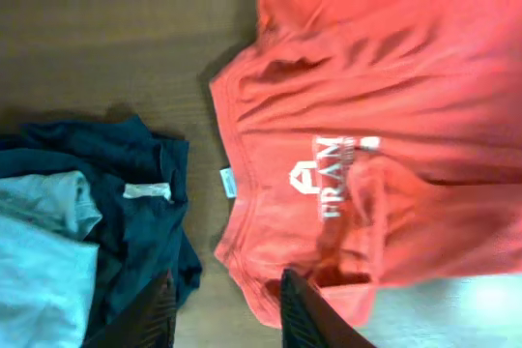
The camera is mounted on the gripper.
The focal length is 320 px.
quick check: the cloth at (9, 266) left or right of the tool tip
Left.

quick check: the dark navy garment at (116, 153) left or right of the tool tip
Left.

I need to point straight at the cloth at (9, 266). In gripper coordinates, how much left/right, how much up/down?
Left: 20.0 cm; down: 12.7 cm.

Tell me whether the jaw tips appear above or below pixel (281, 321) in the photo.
Above.

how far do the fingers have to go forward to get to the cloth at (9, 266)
Around 14.5 cm.

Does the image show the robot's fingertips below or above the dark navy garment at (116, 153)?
Below.

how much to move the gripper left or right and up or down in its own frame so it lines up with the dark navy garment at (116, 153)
Left: 12.3 cm; down: 5.7 cm.

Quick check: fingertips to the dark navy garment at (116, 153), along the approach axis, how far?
Around 24.5 cm.

